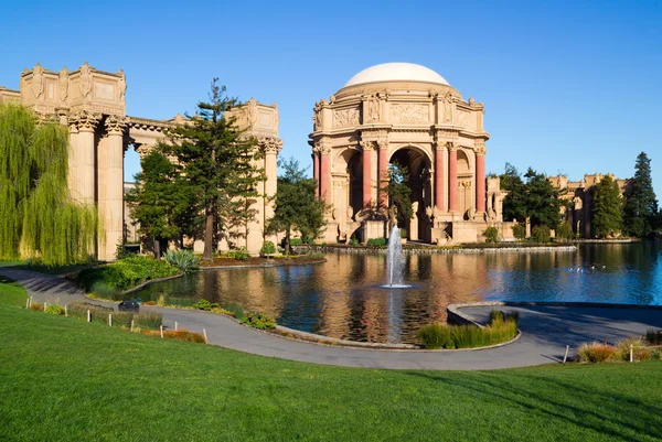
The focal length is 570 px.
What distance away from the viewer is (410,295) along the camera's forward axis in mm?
25078

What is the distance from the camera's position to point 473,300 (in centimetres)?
2388

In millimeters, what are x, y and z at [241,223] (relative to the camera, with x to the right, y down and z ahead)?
(-7025, 172, 44156)

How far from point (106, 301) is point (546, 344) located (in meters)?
14.9

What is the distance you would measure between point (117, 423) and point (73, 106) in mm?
29180

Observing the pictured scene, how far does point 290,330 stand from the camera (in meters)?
16.1

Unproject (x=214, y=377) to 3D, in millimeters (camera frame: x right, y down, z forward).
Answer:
(-1775, 2389, 8617)

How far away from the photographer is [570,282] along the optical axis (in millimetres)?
31250

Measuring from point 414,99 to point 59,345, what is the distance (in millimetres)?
69658

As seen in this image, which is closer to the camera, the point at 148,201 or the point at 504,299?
the point at 504,299

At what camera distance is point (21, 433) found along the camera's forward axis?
5.92 m

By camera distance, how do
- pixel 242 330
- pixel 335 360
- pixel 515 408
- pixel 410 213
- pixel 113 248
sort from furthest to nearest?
1. pixel 410 213
2. pixel 113 248
3. pixel 242 330
4. pixel 335 360
5. pixel 515 408

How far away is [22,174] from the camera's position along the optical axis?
18.2 metres

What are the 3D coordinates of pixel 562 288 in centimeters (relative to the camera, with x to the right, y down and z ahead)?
(1178, 343, 2880)

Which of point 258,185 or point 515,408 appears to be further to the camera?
point 258,185

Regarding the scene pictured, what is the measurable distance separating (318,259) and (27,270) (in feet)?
70.7

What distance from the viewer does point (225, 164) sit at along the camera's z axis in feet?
131

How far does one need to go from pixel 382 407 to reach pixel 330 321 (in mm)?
11284

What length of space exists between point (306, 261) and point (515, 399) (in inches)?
1395

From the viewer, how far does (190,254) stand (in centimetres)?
3481

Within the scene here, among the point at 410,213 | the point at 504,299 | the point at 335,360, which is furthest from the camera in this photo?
the point at 410,213

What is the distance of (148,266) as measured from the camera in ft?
97.5

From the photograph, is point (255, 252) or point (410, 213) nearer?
point (255, 252)
